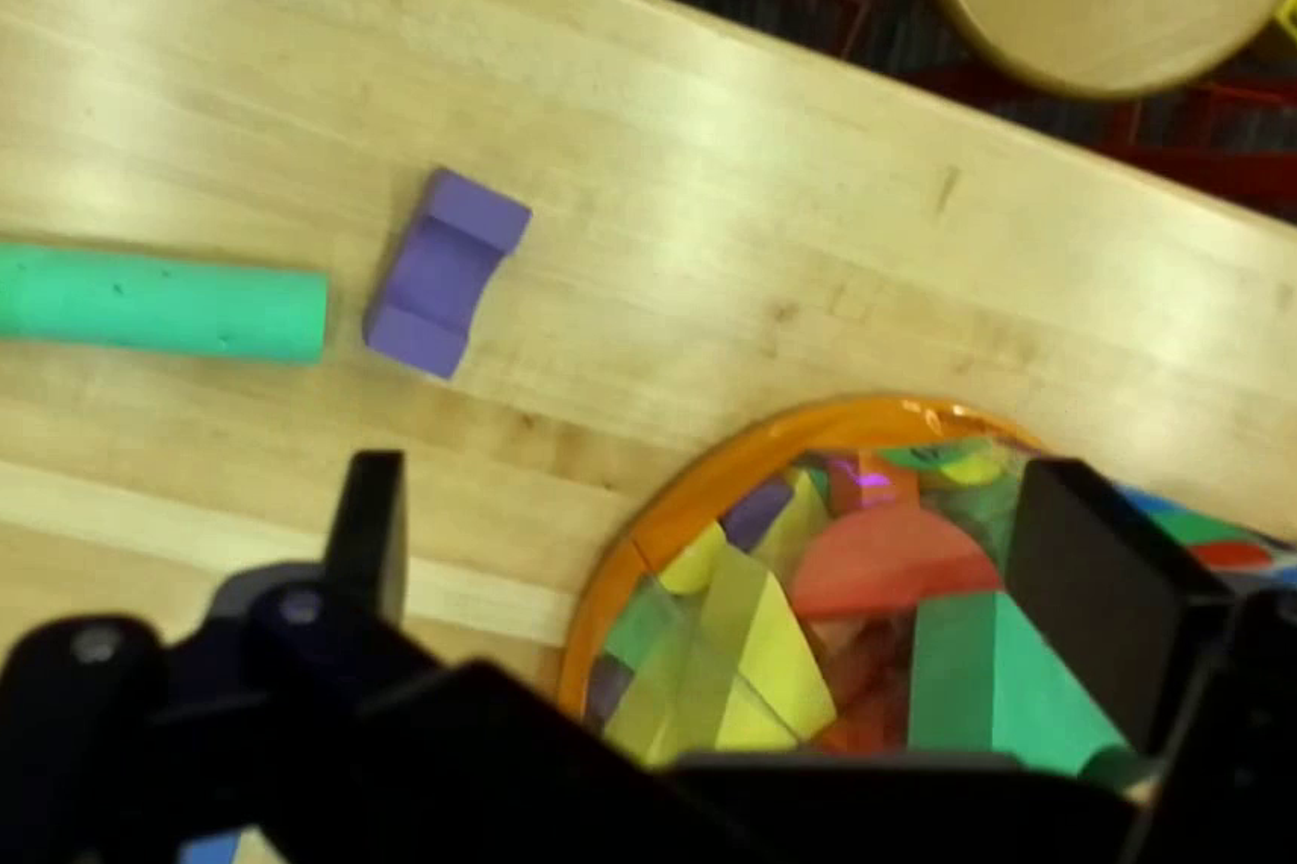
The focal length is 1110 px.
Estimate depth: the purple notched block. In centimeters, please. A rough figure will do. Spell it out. Forty-four centimetres.
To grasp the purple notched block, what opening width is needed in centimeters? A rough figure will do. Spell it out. Four centimetres.
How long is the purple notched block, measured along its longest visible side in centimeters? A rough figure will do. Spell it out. Eight centimetres.
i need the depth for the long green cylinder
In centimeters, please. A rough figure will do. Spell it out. Forty-two centimetres.
